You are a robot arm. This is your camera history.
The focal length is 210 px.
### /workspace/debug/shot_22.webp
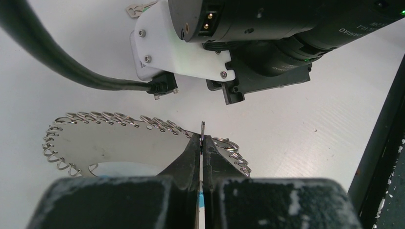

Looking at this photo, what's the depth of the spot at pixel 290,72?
18.2 cm
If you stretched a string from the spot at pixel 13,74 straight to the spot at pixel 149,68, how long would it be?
21.9 cm
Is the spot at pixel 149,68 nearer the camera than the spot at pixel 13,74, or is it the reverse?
the spot at pixel 149,68
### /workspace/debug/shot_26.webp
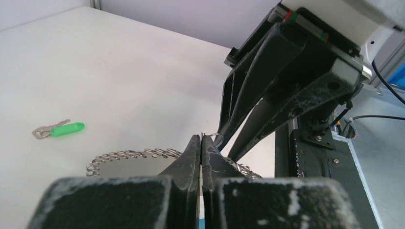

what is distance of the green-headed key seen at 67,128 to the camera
33.9 cm
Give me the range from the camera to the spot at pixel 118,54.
54.9 cm
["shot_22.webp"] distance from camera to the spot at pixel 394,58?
34.1 cm
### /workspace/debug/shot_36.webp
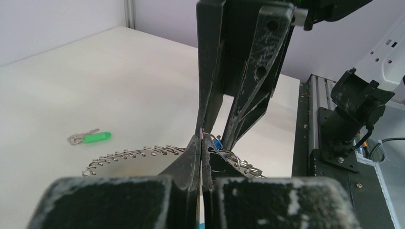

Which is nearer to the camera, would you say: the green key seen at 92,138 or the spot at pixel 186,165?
the spot at pixel 186,165
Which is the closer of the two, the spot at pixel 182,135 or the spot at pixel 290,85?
the spot at pixel 182,135
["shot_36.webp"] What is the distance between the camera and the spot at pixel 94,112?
43.4 cm
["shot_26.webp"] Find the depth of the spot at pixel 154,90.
46.6 cm
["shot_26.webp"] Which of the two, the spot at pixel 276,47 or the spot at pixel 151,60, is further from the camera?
the spot at pixel 151,60
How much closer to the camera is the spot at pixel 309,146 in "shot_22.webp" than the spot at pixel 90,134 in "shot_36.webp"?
10.9 cm
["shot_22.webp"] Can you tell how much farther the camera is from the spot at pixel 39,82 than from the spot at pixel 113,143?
9.2 cm
